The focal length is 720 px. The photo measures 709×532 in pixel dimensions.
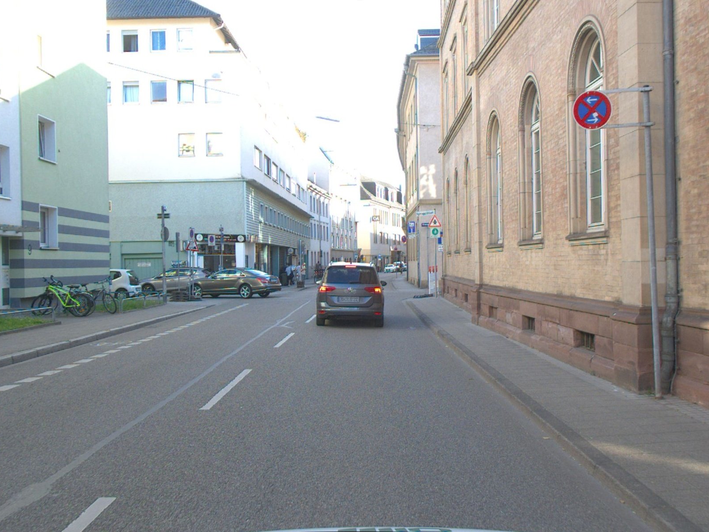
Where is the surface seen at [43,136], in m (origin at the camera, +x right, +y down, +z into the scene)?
(-10.41, -4.13, 23.96)

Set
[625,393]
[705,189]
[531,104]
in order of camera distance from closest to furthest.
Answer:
1. [705,189]
2. [625,393]
3. [531,104]

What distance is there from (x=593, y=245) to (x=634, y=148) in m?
1.91

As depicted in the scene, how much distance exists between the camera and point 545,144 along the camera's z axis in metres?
12.0

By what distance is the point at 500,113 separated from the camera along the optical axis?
15.2 metres

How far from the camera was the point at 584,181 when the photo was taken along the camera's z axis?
34.7 feet

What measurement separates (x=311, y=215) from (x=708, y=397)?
68720 mm

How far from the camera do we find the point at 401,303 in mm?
28056

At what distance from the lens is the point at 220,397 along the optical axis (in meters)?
8.40

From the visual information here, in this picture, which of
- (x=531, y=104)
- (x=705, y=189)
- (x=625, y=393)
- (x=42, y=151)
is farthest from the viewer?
(x=42, y=151)

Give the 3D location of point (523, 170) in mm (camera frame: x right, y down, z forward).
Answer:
(3196, -1714, 13460)

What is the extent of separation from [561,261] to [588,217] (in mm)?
958

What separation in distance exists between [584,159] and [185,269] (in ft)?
102

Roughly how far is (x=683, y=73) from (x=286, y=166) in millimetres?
55365

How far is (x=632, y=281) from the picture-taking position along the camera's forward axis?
8.43 m

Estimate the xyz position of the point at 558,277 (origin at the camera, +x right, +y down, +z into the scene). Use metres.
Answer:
(3.28, 0.17, 11.50)

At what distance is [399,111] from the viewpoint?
56667mm

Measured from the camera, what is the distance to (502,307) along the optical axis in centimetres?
1497

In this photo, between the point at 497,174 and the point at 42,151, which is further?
the point at 42,151

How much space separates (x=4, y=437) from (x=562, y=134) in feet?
28.2

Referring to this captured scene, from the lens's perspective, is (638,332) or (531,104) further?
(531,104)

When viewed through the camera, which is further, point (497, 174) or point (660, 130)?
point (497, 174)

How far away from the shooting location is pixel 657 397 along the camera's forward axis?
7686 millimetres
